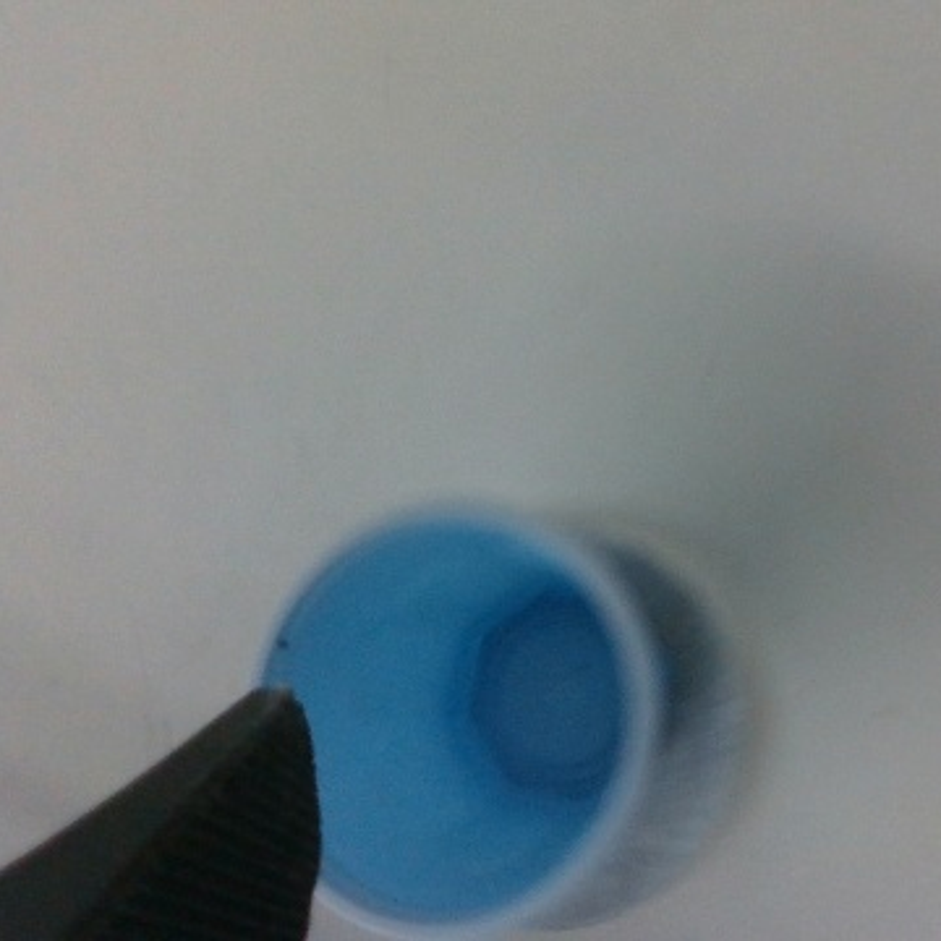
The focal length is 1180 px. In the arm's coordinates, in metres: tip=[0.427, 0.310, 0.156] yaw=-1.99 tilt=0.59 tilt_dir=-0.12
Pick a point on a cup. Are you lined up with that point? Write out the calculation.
Cup: at (505, 665)
Spot straight below the gripper: (765, 761)
Error right in the image ≈ -0.058 m
Error up in the image ≈ 0.021 m
Image right, in the arm's axes = (cos(yaw), sin(yaw)) = (cos(-1.99), sin(-1.99)) = (-0.407, -0.913)
Image up, in the arm's axes = (-sin(yaw), cos(yaw)) = (0.913, -0.407)
Move = error right × image right + error up × image up = -0.058 × (-0.407, -0.913) + 0.021 × (0.913, -0.407) = (0.043, 0.044) m
Target = tip + move = (0.427, 0.310) + (0.043, 0.044) = (0.470, 0.354) m
Distance to move = √(0.043² + 0.044²) = 0.062 m
Lined up (within 0.02 m)? 0.062 ≥ 0.02, so no
